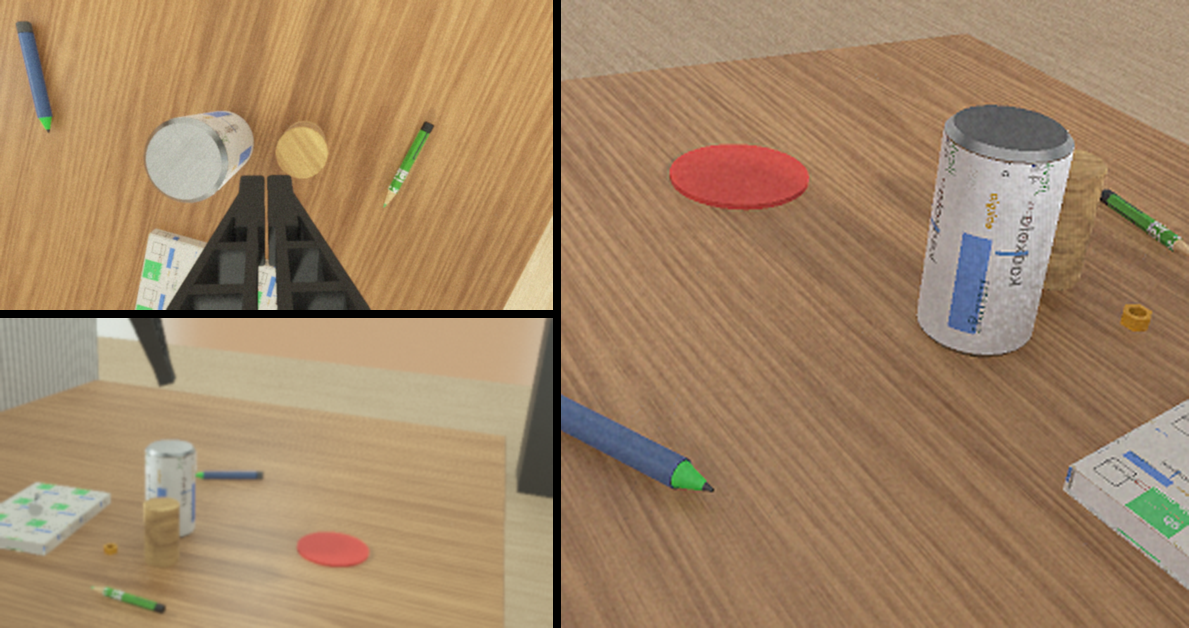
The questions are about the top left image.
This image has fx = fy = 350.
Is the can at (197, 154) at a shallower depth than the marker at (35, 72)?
yes
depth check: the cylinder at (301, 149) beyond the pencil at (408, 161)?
no
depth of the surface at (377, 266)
39 cm
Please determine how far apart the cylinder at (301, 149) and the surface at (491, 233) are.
23 cm
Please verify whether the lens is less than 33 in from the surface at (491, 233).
yes
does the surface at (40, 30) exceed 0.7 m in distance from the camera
no
